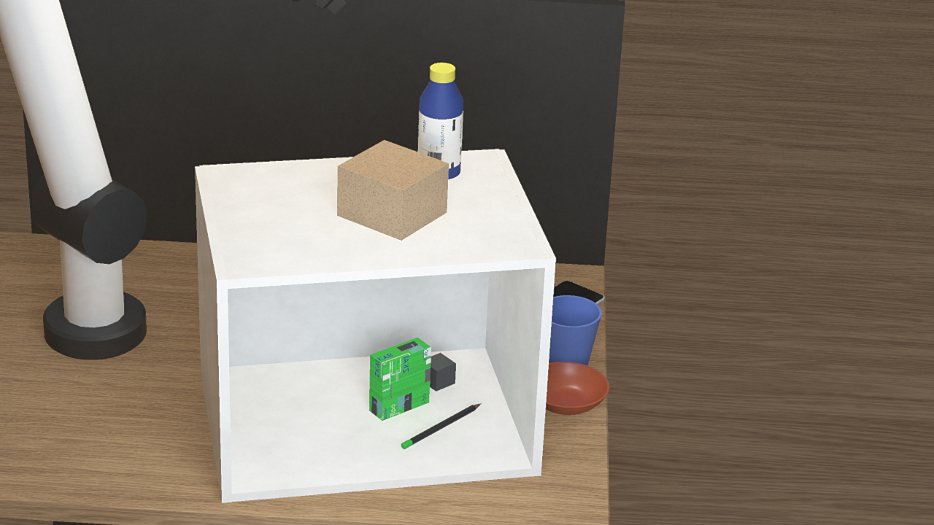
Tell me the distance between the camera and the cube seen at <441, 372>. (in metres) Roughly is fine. around 2.7 metres
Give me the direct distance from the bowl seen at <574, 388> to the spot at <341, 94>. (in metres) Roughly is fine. around 0.7 metres
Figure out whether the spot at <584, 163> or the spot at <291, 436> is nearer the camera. the spot at <291, 436>
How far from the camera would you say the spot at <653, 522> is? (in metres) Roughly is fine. around 4.0 metres
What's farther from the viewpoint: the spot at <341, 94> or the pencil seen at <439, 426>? the spot at <341, 94>
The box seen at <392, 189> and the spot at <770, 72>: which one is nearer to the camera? the box seen at <392, 189>
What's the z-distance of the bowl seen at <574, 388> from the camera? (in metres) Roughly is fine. around 2.7 metres
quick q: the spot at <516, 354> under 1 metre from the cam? no
